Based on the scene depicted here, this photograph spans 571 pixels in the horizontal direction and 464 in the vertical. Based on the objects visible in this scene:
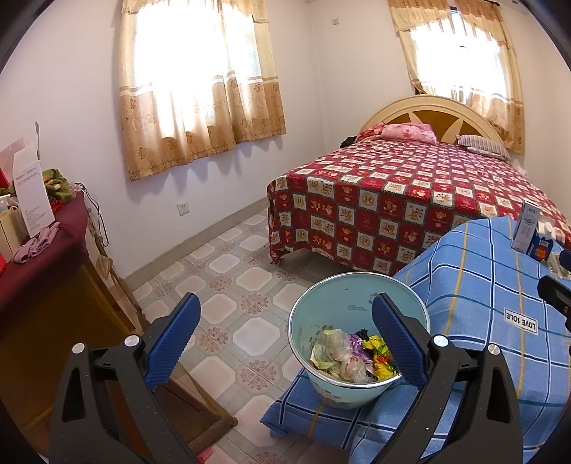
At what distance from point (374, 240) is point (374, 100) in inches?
87.10

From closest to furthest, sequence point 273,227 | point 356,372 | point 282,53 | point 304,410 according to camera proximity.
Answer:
point 356,372
point 304,410
point 273,227
point 282,53

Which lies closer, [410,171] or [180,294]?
[410,171]

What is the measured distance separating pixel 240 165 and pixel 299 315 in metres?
1.727

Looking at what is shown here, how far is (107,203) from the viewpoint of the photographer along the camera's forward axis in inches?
40.63

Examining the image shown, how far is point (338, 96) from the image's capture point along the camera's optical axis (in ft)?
7.888

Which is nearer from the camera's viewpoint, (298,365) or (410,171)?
(298,365)

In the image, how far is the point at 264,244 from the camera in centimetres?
161.6

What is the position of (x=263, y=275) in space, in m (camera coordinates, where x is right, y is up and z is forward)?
(-0.137, -0.245, 1.327)

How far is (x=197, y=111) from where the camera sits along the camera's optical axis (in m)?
1.271

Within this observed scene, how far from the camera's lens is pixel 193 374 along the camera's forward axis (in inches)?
30.12

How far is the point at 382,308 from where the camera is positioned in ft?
0.316

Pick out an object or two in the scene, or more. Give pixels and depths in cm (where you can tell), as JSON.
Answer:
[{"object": "red patterned cover", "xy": [410, 200], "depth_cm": 70.4}, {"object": "pale blue bin", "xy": [335, 296], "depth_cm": 40.1}, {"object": "wooden cabinet", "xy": [54, 303]}]

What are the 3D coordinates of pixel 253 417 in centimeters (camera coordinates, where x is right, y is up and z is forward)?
(-11.8, -67.4, 59.9)

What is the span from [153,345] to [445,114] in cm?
281.0

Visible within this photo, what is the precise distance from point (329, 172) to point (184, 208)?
1114 mm

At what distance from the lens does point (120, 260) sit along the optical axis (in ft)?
3.885

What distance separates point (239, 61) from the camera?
55.89 inches
